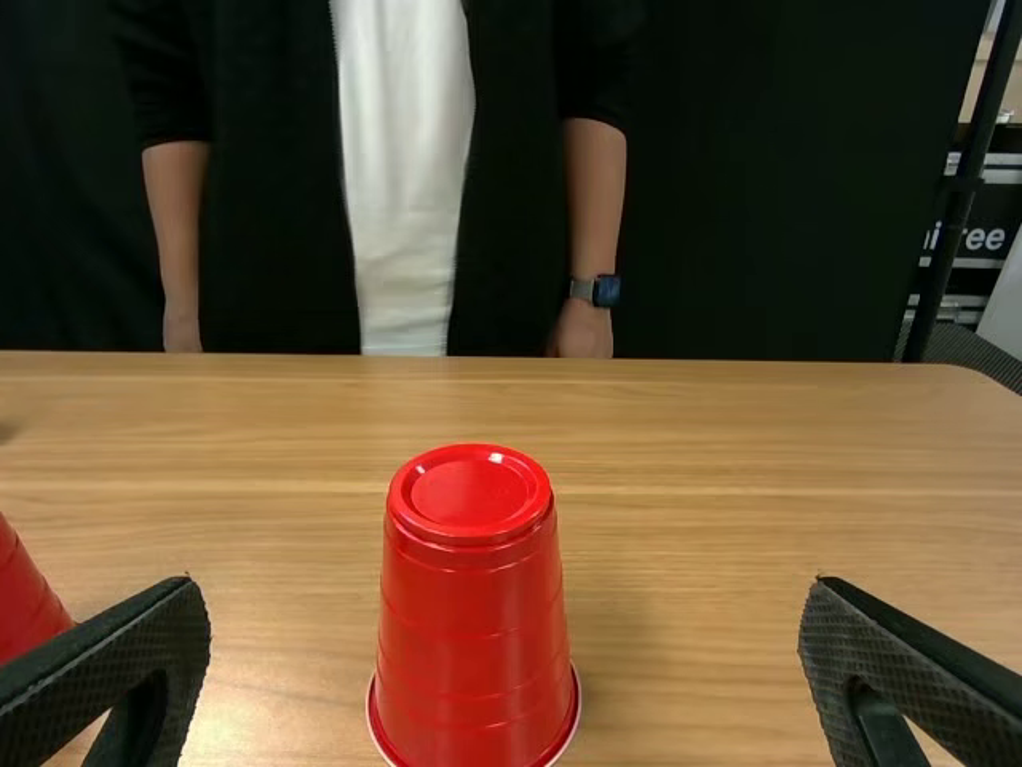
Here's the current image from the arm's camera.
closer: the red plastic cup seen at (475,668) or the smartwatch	The red plastic cup
